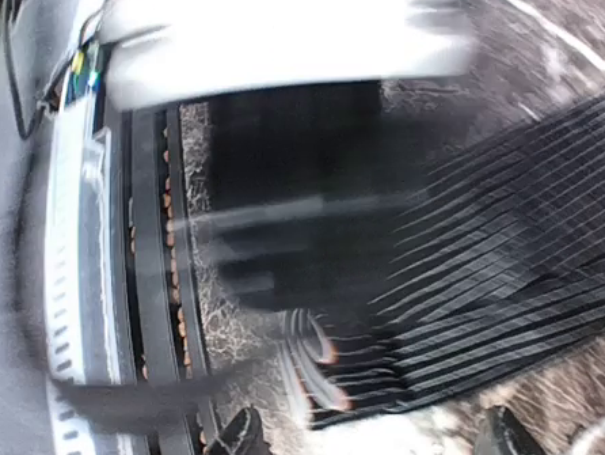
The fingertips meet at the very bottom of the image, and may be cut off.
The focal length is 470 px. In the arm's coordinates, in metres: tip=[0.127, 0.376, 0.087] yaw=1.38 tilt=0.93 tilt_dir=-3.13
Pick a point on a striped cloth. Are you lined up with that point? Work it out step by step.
Striped cloth: pixel (540, 239)
Spot straight below the gripper: (424, 441)
Gap right in the image ≈ 0.049 m
Gap up in the image ≈ 0.069 m
Image right, in the arm's axes = (cos(yaw), sin(yaw)) = (cos(1.38), sin(1.38)) = (0.190, 0.982)
Image up, in the arm's axes = (-sin(yaw), cos(yaw)) = (-0.982, 0.190)
Move = gap right · image right + gap up · image up = 0.049 · (0.190, 0.982) + 0.069 · (-0.982, 0.190) = (-0.058, 0.061) m
New position = tip + move = (0.127, 0.376) + (-0.058, 0.061) = (0.069, 0.437) m
Length of the move = √((-0.058)² + 0.061²) = 0.084 m
Lined up (within 0.02 m)? 0.084 ≥ 0.02, so no
